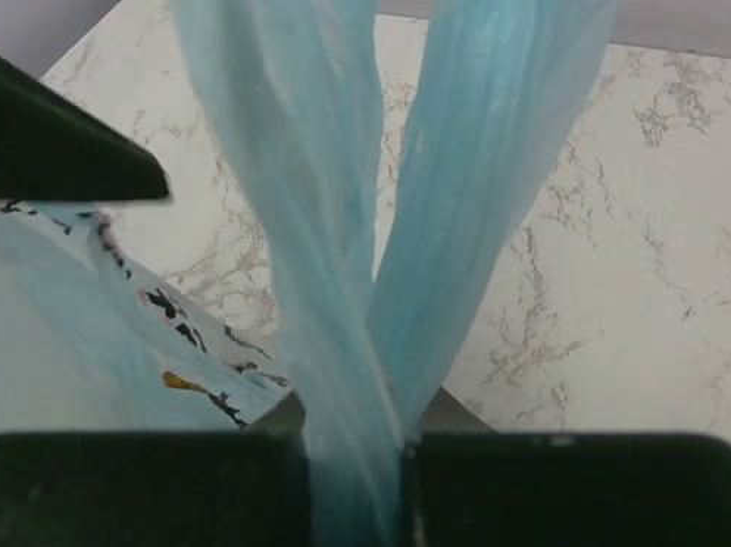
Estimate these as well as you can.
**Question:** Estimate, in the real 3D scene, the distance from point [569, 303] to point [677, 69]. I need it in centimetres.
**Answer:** 29.0 cm

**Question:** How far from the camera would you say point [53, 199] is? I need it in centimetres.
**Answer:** 15.0 cm

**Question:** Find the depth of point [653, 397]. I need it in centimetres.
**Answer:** 39.3 cm

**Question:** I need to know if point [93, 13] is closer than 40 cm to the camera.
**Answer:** No

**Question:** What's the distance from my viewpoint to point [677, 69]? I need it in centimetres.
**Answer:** 54.8 cm

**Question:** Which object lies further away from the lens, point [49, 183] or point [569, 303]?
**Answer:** Point [569, 303]

